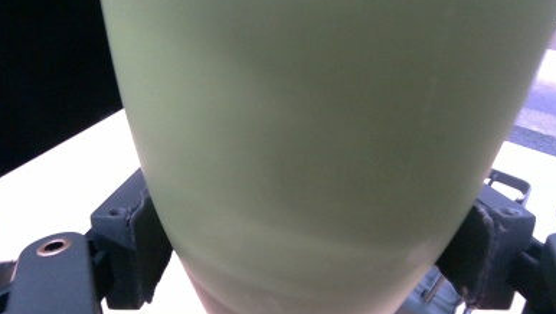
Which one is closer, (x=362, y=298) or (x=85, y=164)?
(x=362, y=298)

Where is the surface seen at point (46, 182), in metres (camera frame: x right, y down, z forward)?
(-0.279, 0.030, 0.366)

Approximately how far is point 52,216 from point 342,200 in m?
0.381

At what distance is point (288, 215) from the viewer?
2.05 inches

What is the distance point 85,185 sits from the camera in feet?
1.180

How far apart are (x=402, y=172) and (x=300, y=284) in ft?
0.100

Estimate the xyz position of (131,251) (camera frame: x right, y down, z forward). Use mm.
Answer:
(-33, 21, 68)

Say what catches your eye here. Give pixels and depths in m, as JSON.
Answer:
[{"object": "bottle", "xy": [324, 126], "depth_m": 0.042}]

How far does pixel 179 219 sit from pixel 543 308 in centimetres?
7.6

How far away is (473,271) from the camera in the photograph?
0.073 metres

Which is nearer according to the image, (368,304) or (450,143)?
(450,143)

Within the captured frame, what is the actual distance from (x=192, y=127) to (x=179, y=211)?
0.84 inches

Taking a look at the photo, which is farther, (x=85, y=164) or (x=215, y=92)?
(x=85, y=164)

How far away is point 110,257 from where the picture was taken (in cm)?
6.8

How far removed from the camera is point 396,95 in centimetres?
4.0

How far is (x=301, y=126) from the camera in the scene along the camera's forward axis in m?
0.043

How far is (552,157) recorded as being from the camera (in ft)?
1.165

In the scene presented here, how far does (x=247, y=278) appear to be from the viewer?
0.064 meters
